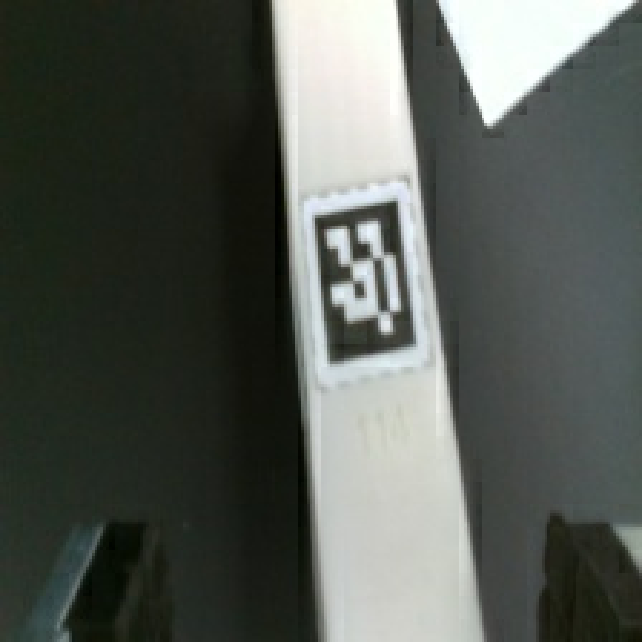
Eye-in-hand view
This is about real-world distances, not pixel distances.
The vector from the spot at pixel (603, 345) to the spot at pixel (448, 580) has a length of 3.0 inches.
The camera sees the spot at pixel (603, 345) at a depth of 5.3 inches.
The z-distance from the camera to the spot at pixel (531, 331) is 5.3 inches.
In camera coordinates, the spot at pixel (414, 262) has a depth of 4.0 inches.
The spot at pixel (448, 580) sits 3.5 inches from the camera.
By my estimate, the spot at pixel (322, 351) is 3.8 inches from the camera.
From the viewpoint of this photo, the spot at pixel (434, 250) is 5.4 inches away.
